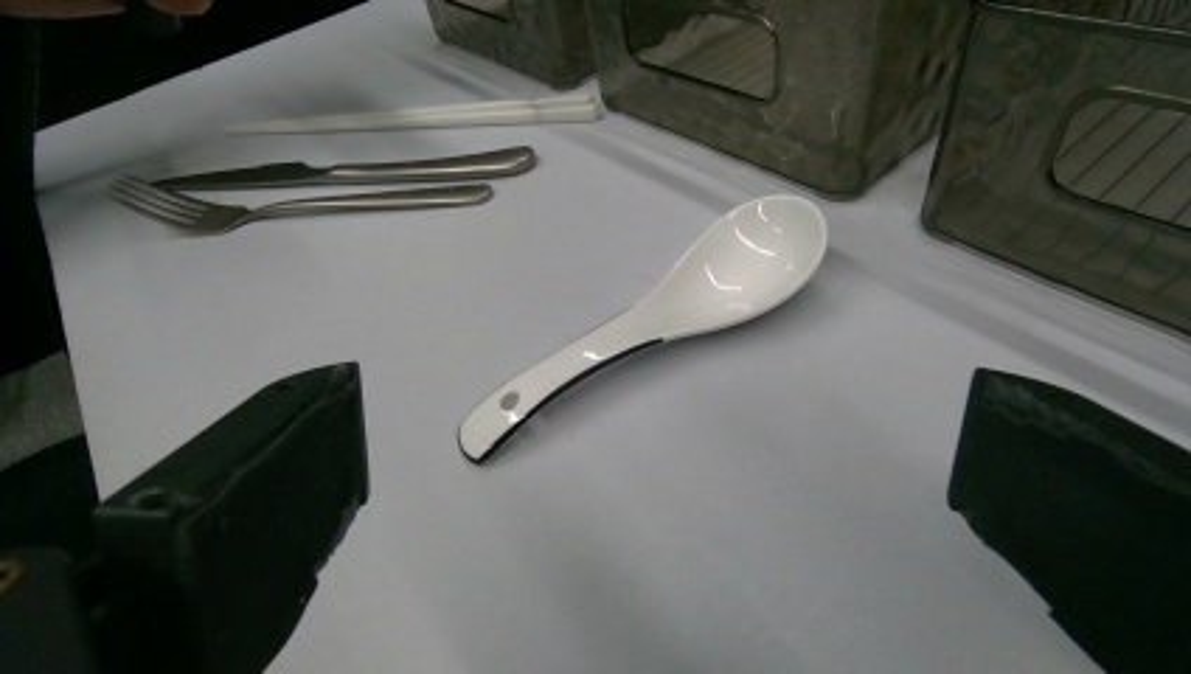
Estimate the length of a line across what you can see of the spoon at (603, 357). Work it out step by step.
Physical span ≈ 13.3 cm
Edges: (463, 451), (821, 213)
Span in pixels = √((821 - 463)² + (451 - 213)²) = 430 px
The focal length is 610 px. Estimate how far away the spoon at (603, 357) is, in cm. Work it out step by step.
Distance from the camera = focal length · physical span / span in pixels = 610 · 13.3 / 430 = 18.9 cm
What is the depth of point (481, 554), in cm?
16.1
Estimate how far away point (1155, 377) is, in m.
0.16
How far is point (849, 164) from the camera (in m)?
0.22
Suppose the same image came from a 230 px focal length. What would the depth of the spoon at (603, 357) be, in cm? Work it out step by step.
Distance from the camera = focal length · physical span / span in pixels = 230 · 13.3 / 430 = 7.1 cm
